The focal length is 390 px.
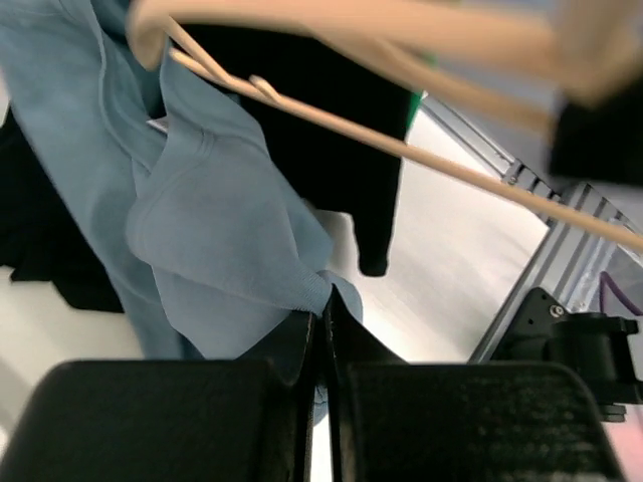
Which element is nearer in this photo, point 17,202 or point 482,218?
point 17,202

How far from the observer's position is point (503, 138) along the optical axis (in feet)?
1.92

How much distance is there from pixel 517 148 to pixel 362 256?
358 mm

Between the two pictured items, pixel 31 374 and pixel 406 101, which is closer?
pixel 406 101

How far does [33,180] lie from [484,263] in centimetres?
49.1

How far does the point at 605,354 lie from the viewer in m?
0.31

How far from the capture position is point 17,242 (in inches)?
13.16

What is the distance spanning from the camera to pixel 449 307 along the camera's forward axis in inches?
17.95

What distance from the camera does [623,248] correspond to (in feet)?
1.82

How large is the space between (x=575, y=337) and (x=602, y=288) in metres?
0.24

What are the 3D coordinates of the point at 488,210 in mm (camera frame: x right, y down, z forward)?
(217, -45, 519)

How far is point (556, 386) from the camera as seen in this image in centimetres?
3.3

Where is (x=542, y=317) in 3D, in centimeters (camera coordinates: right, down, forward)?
(26.2, 8.9, 47.0)

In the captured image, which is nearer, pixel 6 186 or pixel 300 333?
pixel 300 333

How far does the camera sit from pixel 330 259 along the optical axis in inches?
17.23

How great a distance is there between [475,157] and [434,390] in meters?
0.58

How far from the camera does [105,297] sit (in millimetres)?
350

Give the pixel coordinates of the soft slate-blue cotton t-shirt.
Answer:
[211,231]
